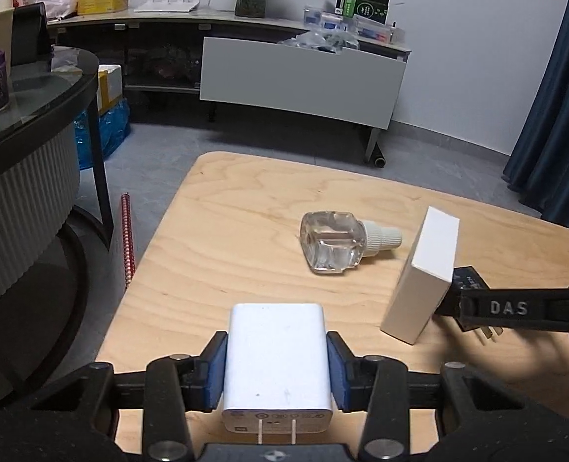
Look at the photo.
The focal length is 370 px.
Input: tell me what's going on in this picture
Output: a gripper with blue pads is holding a white plug adapter over a light wooden table, with a small clear bottle, a white block and a black plug nearby and a grey desk in the background.
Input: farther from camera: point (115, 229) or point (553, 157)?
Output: point (553, 157)
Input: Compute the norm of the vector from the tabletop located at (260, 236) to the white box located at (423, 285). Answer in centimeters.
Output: 13.9 cm
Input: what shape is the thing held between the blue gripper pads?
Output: a block with rounded corners
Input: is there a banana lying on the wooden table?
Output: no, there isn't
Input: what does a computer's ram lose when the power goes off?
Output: the data stored in it
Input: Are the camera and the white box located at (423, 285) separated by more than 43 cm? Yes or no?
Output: no
